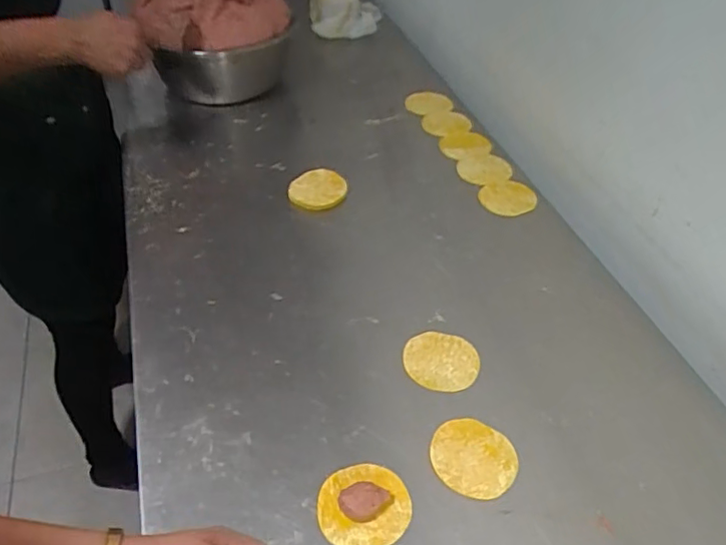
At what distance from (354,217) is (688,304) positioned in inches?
17.77

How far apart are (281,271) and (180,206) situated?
231 millimetres

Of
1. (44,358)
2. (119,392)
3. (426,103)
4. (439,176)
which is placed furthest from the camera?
(44,358)

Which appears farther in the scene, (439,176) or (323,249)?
(439,176)

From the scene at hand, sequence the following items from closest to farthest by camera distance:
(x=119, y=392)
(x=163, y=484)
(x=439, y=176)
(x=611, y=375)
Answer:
(x=163, y=484) < (x=611, y=375) < (x=439, y=176) < (x=119, y=392)

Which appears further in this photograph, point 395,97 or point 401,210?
point 395,97

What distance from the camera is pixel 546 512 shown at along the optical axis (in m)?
0.531

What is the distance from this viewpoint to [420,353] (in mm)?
652

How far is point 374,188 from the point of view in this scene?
0.888 metres

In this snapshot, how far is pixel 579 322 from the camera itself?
694 millimetres

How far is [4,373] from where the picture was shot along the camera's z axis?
1623mm

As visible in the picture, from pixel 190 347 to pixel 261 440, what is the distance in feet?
0.475

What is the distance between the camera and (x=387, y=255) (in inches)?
30.52

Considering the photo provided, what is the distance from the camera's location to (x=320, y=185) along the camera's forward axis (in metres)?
0.849

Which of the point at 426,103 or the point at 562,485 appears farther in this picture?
the point at 426,103

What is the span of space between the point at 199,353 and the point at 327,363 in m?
0.145

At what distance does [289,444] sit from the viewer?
577mm

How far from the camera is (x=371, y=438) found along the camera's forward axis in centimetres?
58.4

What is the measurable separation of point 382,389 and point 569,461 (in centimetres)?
20.2

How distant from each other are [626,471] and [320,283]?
0.401 meters

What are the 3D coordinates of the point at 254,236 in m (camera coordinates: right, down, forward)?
(-0.154, -0.051, 0.813)

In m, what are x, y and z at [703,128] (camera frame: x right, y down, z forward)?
(0.409, -0.173, 0.688)

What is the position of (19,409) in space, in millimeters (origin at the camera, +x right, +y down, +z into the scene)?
(-959, 382, 1597)
